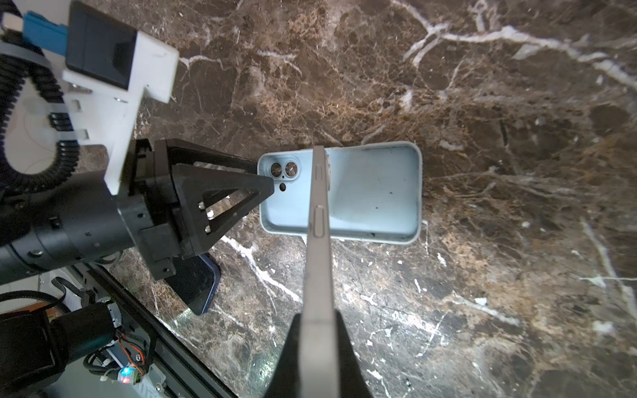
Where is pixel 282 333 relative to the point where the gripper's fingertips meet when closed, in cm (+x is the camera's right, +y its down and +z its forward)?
(-3.7, 8.2, 13.8)

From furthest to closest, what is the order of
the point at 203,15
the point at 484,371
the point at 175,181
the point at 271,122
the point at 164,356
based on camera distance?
1. the point at 164,356
2. the point at 203,15
3. the point at 271,122
4. the point at 484,371
5. the point at 175,181

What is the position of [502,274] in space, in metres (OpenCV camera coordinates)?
(0.127, 0.049, 0.154)

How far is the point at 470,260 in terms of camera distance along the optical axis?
16.1cm

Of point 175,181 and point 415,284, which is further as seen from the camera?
point 415,284

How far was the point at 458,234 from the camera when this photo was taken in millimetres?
163

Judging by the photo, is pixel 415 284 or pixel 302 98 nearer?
pixel 415 284

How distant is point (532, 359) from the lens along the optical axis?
149 millimetres

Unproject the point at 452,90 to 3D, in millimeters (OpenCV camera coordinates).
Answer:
(97, -73, 161)

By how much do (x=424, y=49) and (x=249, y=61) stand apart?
0.17 m

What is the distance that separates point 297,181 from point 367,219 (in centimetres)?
7.4

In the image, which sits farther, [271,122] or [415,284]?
[271,122]

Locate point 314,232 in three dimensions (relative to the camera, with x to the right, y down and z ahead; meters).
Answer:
(-0.002, 0.014, 0.095)

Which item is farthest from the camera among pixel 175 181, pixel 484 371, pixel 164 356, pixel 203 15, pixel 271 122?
pixel 164 356

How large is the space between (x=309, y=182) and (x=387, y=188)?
7.0cm

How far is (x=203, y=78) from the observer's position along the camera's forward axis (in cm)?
26.3

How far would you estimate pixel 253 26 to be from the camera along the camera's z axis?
0.754 feet

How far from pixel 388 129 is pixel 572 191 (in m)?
0.12

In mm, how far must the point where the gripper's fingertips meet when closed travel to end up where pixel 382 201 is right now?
114

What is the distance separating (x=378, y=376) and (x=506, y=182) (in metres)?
0.18

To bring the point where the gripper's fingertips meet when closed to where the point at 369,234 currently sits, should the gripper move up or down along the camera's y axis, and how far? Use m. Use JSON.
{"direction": "up", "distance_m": 0.021}

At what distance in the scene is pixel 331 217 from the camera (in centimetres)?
20.2

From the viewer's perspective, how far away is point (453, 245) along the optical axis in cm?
16.5

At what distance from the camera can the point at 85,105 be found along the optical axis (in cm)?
12.2

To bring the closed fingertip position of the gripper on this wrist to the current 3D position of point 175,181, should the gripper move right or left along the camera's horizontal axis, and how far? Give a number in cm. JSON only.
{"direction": "left", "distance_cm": 8.9}

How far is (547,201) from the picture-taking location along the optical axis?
14.2cm

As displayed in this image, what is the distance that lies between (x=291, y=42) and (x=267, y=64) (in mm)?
31
